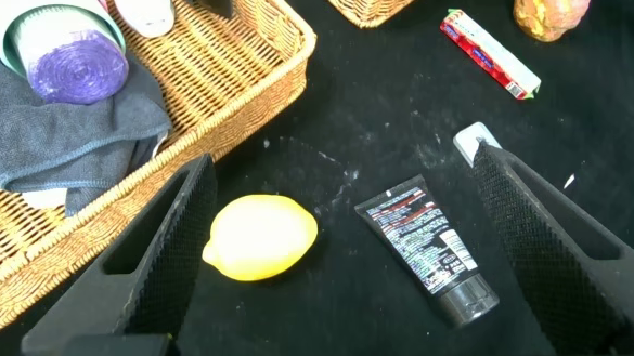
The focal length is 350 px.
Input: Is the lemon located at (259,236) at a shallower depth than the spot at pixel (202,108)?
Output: yes
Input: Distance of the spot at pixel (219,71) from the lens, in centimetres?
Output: 34.9 cm
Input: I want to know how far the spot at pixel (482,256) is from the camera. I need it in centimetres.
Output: 33.0 cm
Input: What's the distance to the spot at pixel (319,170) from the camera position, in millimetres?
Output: 337 mm
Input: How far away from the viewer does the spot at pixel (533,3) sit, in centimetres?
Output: 40.6 cm
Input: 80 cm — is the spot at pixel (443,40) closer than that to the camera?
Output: yes
